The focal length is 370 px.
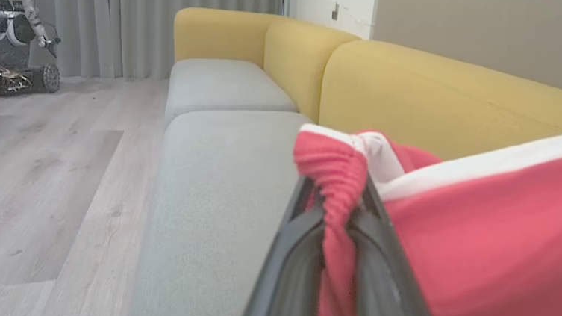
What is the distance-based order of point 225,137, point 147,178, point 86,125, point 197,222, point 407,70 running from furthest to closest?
point 86,125 > point 147,178 > point 225,137 > point 407,70 > point 197,222

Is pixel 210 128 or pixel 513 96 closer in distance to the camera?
pixel 513 96

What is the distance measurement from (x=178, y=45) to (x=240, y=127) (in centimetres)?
168.6

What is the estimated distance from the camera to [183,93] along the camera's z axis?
1.75 meters

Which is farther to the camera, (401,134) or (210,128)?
(210,128)

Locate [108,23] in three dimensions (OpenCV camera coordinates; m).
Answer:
(-1.461, -1.151, 3.231)

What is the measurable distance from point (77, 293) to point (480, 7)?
55.69 inches

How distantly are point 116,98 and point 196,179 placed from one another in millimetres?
2204

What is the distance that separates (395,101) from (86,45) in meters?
3.14

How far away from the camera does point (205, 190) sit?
87.7 centimetres

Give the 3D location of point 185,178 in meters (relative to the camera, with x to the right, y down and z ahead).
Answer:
(-0.229, 0.050, 0.936)

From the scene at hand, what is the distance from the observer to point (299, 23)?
214.6cm

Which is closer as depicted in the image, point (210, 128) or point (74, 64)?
point (210, 128)

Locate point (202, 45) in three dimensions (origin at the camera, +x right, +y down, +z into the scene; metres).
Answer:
(-0.554, -0.809, 2.656)

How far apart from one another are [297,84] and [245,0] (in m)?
1.97

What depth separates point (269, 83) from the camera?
2.02 meters

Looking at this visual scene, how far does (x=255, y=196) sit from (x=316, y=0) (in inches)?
80.21

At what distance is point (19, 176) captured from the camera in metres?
1.65

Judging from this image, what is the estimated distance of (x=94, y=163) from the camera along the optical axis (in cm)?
181.0

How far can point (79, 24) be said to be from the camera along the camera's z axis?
3.18m

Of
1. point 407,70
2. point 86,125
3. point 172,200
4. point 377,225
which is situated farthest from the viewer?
point 86,125

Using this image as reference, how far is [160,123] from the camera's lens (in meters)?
2.34

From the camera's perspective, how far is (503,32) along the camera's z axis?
935 millimetres
